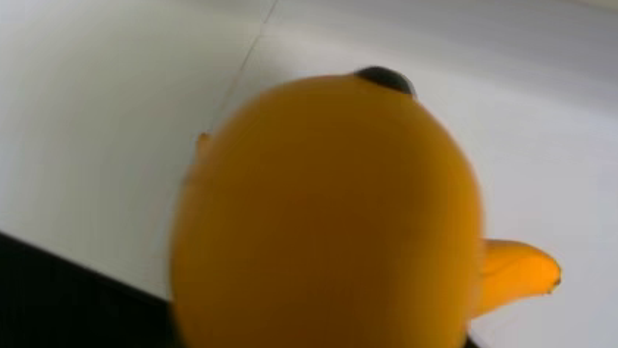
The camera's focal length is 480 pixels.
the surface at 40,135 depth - 21.1 cm
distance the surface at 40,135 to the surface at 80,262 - 6.6 cm
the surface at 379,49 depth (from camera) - 22.2 cm
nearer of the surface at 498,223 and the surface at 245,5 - the surface at 498,223
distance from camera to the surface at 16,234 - 19.0 cm
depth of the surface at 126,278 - 18.2 cm
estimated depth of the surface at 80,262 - 18.5 cm
